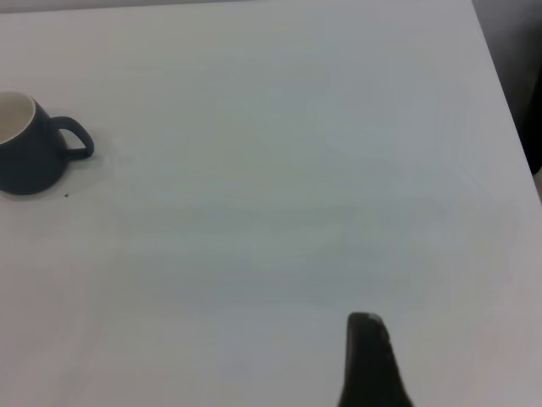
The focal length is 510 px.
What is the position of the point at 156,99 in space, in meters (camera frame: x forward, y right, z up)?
(0.647, -0.138, 0.135)

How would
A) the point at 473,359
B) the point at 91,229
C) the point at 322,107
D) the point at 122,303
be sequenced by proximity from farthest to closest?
the point at 322,107 > the point at 91,229 > the point at 122,303 > the point at 473,359

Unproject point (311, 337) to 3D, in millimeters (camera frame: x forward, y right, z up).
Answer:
(475, 41, -119)

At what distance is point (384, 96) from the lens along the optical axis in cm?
62.6

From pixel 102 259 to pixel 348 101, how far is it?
1.107 feet

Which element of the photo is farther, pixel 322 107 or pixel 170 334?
pixel 322 107

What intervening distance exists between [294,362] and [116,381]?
0.525ft

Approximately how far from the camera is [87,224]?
556mm

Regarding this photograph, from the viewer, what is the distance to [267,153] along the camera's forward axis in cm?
59.2

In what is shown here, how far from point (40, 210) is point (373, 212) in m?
0.361

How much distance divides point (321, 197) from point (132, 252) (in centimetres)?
20.7

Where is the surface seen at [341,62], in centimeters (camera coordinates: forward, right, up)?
(66.2, 9.6, 18.6)

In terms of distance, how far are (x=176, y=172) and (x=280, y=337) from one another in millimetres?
225

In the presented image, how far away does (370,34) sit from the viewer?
0.685 metres

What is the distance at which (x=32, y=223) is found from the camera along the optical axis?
22.08 inches

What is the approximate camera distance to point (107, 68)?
683 mm

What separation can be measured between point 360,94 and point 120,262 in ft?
1.124

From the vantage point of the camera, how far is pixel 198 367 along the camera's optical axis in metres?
0.467

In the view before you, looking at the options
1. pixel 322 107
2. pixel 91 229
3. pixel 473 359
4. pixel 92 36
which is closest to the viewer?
pixel 473 359

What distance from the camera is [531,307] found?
477 mm

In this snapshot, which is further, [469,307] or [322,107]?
[322,107]

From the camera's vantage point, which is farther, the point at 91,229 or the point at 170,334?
the point at 91,229

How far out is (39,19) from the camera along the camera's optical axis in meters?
0.746
